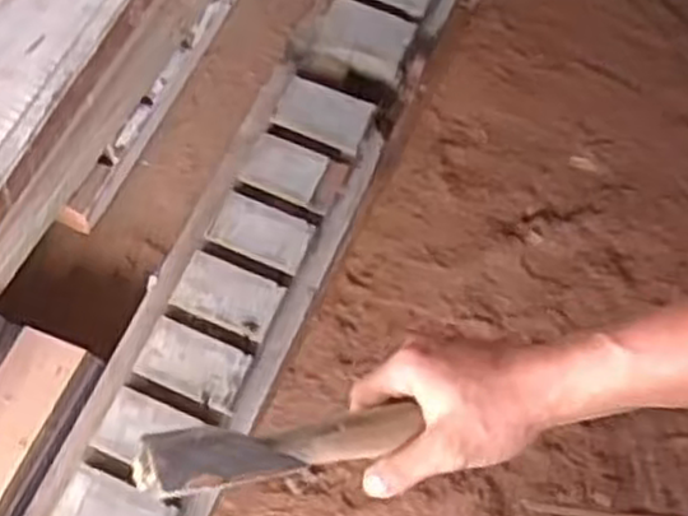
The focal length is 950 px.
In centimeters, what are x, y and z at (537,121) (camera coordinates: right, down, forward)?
(34.2, -24.5, 174.9)

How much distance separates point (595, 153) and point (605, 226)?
14.2cm

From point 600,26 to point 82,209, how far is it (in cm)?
124.9

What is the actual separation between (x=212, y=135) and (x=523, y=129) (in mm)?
915

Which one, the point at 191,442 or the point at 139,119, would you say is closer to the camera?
the point at 191,442

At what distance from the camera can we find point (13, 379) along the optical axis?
75.8cm

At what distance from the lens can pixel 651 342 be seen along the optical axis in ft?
1.732

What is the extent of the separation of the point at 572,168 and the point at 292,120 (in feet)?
3.139

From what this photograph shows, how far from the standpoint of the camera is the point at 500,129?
5.720ft

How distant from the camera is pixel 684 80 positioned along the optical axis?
1.828 metres

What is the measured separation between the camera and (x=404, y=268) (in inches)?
63.87

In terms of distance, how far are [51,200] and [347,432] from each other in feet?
1.287

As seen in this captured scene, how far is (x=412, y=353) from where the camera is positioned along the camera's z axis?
57.7 centimetres

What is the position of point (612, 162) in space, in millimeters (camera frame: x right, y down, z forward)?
(471, -170, 1742)

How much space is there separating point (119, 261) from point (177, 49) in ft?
0.715

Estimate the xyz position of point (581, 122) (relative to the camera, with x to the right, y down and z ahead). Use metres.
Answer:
(0.421, -0.243, 1.752)

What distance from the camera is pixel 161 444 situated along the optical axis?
51.7 centimetres

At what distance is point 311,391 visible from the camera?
1.515m

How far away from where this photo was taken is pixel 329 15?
0.945 m
